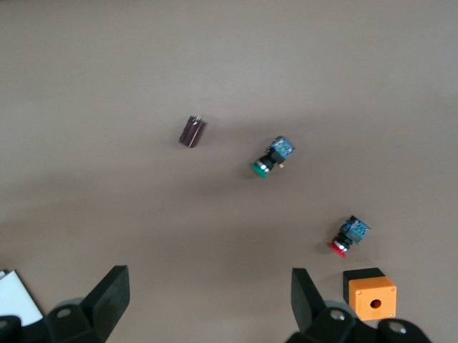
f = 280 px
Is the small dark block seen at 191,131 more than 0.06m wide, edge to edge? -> no
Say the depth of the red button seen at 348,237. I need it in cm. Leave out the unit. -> 53.5
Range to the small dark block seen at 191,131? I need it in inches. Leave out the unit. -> 19.1
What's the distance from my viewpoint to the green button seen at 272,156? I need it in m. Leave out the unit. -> 0.496
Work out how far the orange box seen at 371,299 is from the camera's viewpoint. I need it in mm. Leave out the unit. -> 521
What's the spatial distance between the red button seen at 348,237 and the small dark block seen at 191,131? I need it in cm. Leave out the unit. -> 36.1
